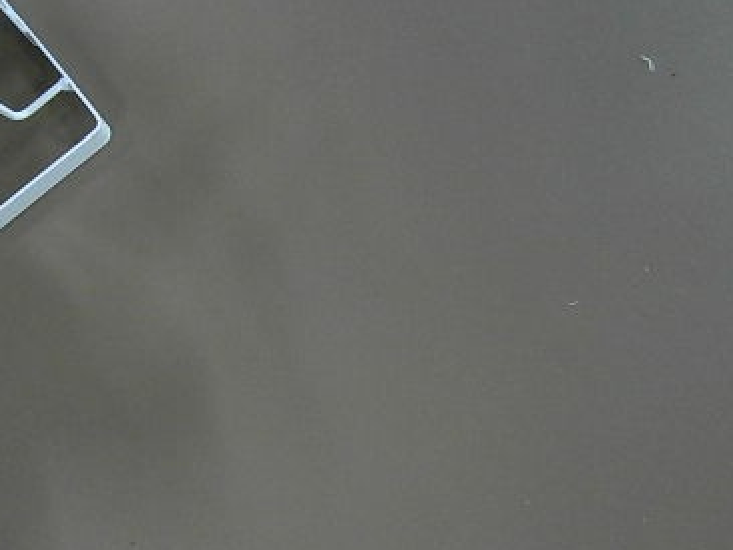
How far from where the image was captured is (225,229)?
1.315ft

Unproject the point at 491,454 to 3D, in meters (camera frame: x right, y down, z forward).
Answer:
(0.051, 0.073, 0.381)

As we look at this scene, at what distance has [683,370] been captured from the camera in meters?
0.382

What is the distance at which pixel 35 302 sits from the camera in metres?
0.401

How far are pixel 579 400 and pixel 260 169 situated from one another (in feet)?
0.542

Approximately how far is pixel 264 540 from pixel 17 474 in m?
0.110

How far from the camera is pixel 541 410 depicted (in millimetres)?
382

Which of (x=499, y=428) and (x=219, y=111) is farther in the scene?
(x=219, y=111)

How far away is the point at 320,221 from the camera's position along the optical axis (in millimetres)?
399

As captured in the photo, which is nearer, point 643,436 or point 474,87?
point 643,436

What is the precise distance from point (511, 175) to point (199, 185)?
13.3cm

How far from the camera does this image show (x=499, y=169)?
0.398 m

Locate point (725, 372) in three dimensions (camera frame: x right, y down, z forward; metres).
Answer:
(0.144, 0.039, 0.381)

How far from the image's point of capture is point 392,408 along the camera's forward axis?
386 mm

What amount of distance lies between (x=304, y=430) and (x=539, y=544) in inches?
4.14

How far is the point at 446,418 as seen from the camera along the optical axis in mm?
384

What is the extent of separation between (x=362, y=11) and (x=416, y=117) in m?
0.054

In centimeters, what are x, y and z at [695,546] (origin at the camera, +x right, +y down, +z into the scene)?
(13.0, 10.7, 37.1)

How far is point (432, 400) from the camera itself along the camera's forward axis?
0.385m

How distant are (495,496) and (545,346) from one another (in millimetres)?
65
